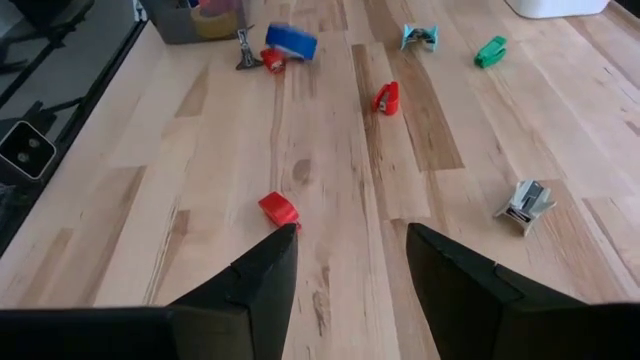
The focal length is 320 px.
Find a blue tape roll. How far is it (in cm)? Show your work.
Pixel: (294, 41)
Endpoints: (267, 31), (314, 50)
Span in the image = sqrt((314 - 267)^2 + (50 - 31)^2) = 51 px
Real span: about 6.3 cm
Depth = focal length * real span / span in the image = 320 * 6.3 / 51 = 39.5 cm
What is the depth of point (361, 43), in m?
0.444
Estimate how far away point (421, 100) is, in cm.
36.6
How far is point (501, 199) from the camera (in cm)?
27.9
